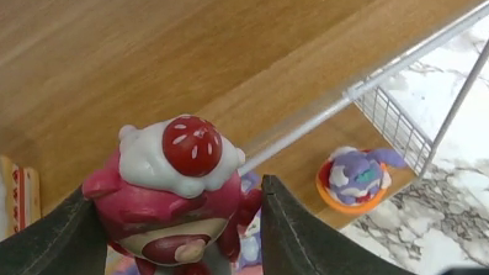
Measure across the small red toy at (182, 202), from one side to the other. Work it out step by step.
Real span ~ 3.9 cm
Edge pixels: (130, 254), (237, 148)
Span in the image = sqrt((237 - 130)**2 + (254 - 148)**2) = 151 px
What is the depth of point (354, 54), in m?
0.183
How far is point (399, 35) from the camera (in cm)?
18.2
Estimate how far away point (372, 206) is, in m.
0.355
